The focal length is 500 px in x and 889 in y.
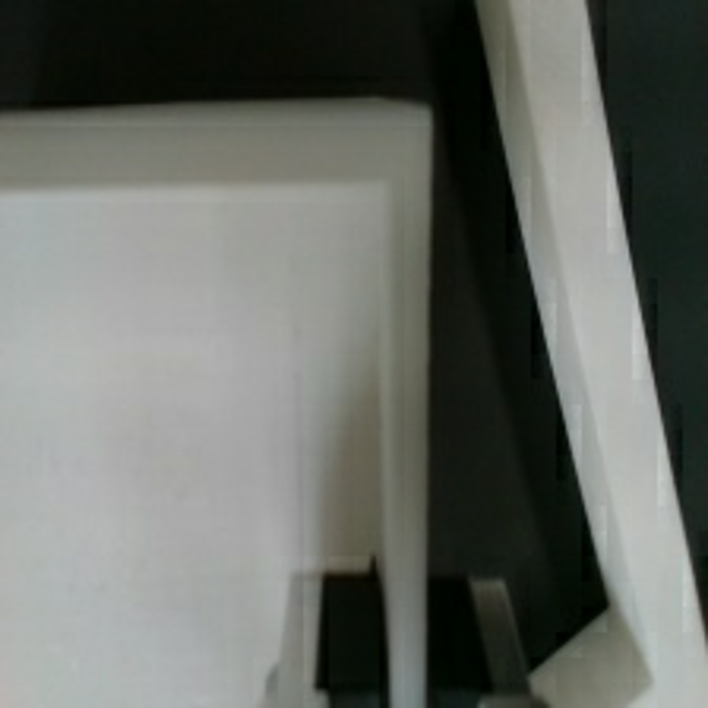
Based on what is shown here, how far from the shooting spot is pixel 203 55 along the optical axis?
0.166 metres

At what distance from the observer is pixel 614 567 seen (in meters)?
0.184

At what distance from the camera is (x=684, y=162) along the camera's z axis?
0.182 meters

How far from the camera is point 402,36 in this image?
0.169m

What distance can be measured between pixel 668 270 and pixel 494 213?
0.068 meters

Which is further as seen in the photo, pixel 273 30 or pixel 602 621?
pixel 602 621

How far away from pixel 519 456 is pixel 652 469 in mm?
45

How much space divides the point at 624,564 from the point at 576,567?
30mm

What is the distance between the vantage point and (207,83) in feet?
0.550

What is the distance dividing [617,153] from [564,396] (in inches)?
2.08

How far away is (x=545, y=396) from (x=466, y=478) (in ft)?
0.114

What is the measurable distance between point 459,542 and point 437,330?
50mm

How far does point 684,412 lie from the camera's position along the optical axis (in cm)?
19.5

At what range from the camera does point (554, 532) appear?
20.0cm

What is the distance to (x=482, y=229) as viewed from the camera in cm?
18.1

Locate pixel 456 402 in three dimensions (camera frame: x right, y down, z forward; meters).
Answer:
(0.037, 0.012, 0.189)

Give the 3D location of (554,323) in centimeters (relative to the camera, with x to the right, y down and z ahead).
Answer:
(7.1, -0.5, 18.3)

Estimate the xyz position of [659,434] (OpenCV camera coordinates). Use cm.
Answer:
(9.9, 1.6, 16.5)

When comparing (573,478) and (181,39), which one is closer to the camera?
(181,39)

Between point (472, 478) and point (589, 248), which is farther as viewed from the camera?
point (472, 478)

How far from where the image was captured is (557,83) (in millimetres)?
147
